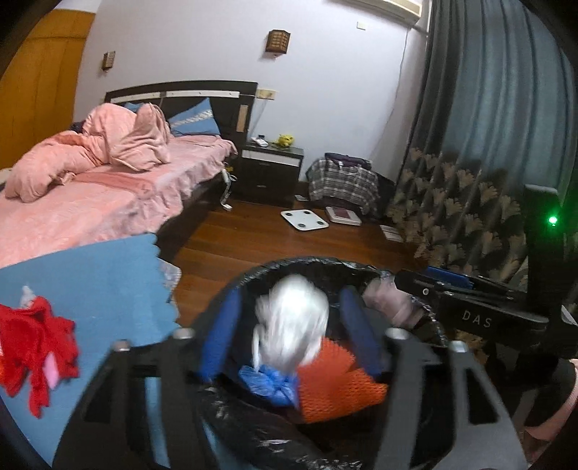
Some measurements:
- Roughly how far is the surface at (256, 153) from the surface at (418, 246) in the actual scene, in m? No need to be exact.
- 1.41 m.
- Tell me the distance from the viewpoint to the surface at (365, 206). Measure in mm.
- 1904 mm.
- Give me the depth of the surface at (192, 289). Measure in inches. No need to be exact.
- 36 in.
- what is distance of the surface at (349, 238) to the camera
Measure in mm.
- 1605 mm.
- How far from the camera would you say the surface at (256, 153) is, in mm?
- 1626 mm.
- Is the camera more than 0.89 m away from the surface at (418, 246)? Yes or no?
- Yes.
